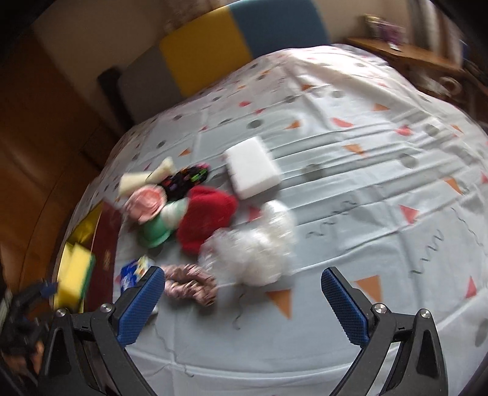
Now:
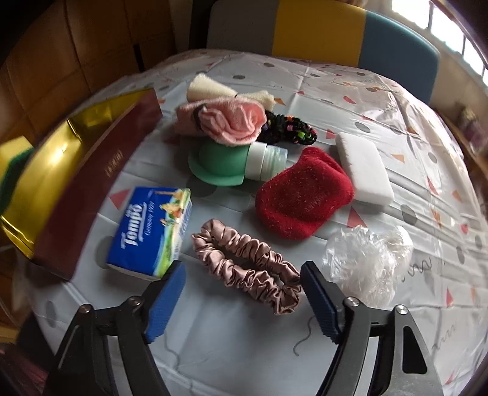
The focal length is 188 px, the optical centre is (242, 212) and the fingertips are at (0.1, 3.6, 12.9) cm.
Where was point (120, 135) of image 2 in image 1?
[102, 240]
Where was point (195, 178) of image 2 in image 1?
[147, 247]
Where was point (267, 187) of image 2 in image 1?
[178, 233]
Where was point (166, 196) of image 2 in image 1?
[135, 266]
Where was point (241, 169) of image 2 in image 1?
[163, 228]
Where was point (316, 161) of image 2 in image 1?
[194, 198]
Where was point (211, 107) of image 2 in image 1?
[129, 204]
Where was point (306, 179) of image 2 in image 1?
[193, 214]
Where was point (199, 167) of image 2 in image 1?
[145, 240]
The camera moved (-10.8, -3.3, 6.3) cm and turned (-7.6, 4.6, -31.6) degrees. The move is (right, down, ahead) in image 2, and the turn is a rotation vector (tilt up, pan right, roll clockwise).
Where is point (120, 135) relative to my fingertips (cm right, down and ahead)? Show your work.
In image 1: (102, 240)
Lens distortion: too large to triangulate
Depth by eye ≈ 16.8 cm
Right of the camera ≈ -14.1 cm
Down from the camera ≈ -8.9 cm
Offset = (right, down, depth) - fingertips = (-14.1, -8.9, 16.8) - (0.1, 3.6, 12.9) = (-14.2, -12.5, 3.9) cm
Would the fingertips close on that exact spot? no
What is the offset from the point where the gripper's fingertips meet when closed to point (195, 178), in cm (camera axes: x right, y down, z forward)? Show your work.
In image 1: (147, 247)
Lens distortion: too large to triangulate
Depth by eye ≈ 17.9 cm
Right of the camera = (x - centre x) · depth / focal length = (195 - 242) · 17.9 / 188 = -4.5 cm
Down from the camera = (y - centre y) · depth / focal length = (178 - 212) · 17.9 / 188 = -3.2 cm
Offset = (right, down, depth) - fingertips = (-4.5, -3.2, 17.9) - (0.1, 3.6, 12.9) = (-4.6, -6.8, 5.0) cm
Would the fingertips close on that exact spot? no
